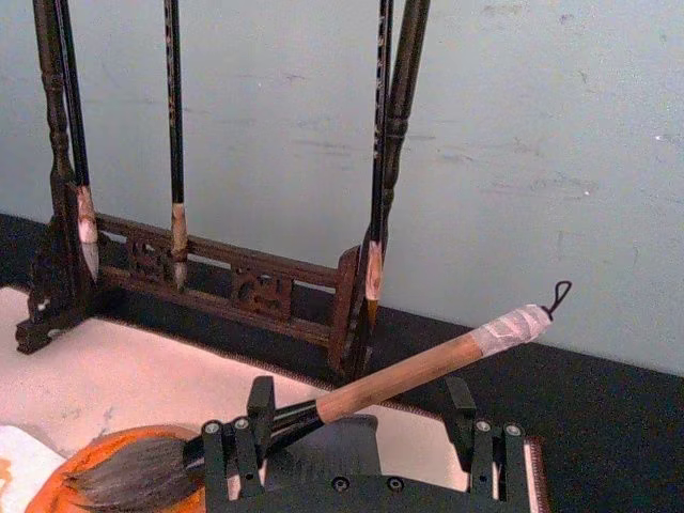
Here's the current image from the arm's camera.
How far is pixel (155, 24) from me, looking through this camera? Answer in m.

0.42 m.

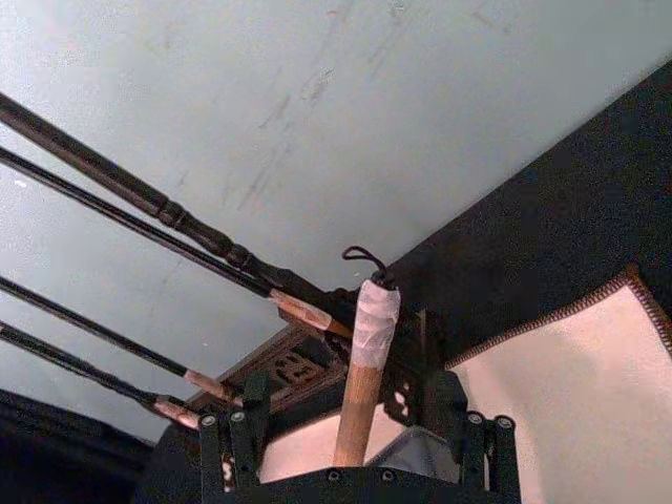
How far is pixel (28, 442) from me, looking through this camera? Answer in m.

0.87 m.

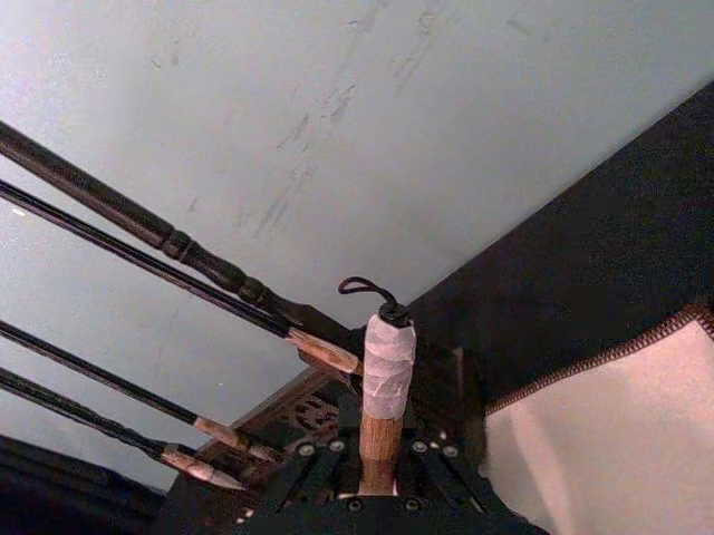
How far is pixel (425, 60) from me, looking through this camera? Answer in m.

0.28 m.

